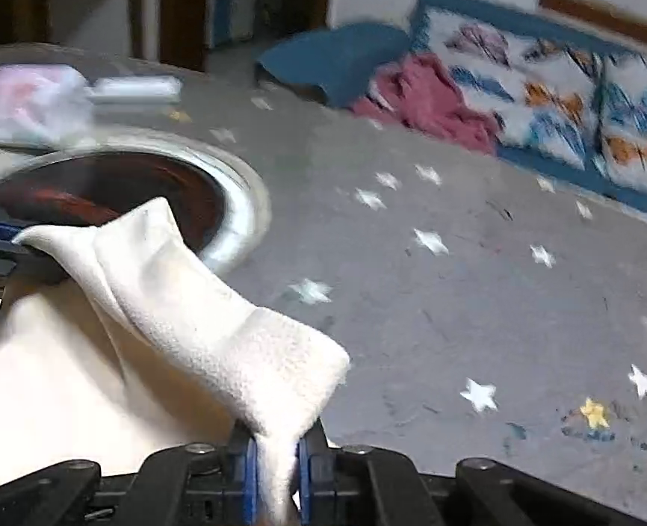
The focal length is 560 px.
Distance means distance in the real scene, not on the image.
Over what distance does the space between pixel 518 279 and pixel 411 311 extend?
10.7 centimetres

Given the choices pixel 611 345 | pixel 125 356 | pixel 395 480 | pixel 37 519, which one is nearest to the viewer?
pixel 37 519

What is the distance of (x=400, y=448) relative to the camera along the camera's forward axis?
0.27 meters

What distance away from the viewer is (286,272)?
0.38 meters

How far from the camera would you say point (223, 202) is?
1.486 ft

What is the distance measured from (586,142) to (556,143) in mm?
182

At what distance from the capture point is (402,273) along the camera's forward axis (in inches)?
15.58

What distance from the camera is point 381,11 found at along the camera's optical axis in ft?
6.54

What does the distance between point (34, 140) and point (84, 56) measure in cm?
38.3

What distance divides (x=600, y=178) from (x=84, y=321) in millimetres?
1610

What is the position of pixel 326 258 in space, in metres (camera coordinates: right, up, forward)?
(0.002, 0.004, 0.401)

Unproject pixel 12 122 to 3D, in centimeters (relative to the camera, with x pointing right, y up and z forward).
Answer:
(-30.7, 14.4, 47.9)

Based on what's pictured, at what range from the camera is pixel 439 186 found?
0.52m

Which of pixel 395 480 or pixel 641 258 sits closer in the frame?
pixel 395 480

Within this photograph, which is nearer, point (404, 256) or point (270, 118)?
point (404, 256)

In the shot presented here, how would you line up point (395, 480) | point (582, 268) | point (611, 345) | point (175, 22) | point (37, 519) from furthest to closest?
point (175, 22), point (582, 268), point (611, 345), point (395, 480), point (37, 519)

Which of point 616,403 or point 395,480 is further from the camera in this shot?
point 616,403

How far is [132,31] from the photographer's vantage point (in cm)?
246.8

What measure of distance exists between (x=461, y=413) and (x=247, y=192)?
0.27 metres

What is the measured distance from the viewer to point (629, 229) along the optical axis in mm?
513

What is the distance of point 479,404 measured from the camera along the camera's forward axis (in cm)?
30.0

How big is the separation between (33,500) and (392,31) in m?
1.83

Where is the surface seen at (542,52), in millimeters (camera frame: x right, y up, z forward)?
(722, 685, 1617)
